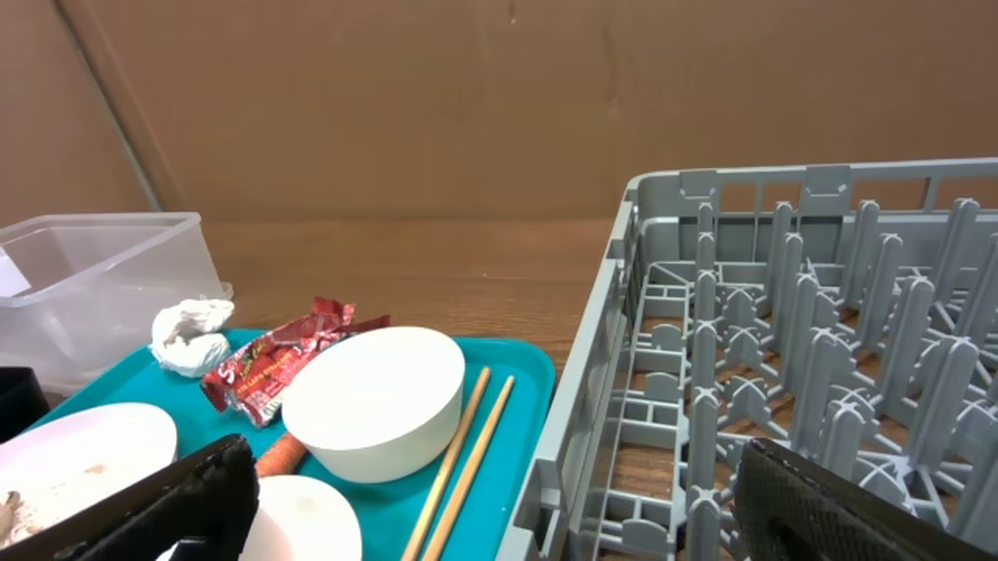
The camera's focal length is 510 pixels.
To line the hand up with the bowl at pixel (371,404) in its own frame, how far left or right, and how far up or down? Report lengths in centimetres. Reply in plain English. To line the gripper up with the bowl at pixel (371,404) in its own frame, it should move 8.0 cm to the left and 13.8 cm down.
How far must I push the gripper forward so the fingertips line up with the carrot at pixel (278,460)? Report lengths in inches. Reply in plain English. The carrot at pixel (278,460) lies ahead of the gripper tips, along the gripper axis, by 6.7 in.
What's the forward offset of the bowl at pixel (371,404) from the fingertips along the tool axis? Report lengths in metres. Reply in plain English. Along where the gripper points, the separation between its tips and the bowl at pixel (371,404) is 0.191 m.
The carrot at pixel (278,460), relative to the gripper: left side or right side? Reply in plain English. The lateral correction needed for the carrot at pixel (278,460) is to the left.
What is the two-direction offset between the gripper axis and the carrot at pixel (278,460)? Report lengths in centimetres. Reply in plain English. To center the carrot at pixel (278,460) on the tool axis, the gripper moves 13.9 cm to the left and 16.7 cm down.
